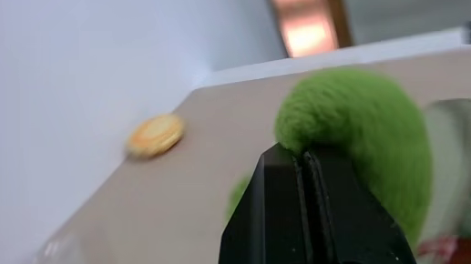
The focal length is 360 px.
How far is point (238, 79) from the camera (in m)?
0.767
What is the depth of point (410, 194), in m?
0.086
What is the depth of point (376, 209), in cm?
6.5
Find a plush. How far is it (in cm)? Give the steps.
Pixel: (363, 133)
Opposite edges: (298, 82), (431, 187)
Apparent size = √((431 − 298)² + (187 − 82)²) = 169 px
Physical size ≈ 4.2 cm
Distance = focal length × physical size ÷ apparent size = 360 × 4.2 ÷ 169 = 8.9 cm
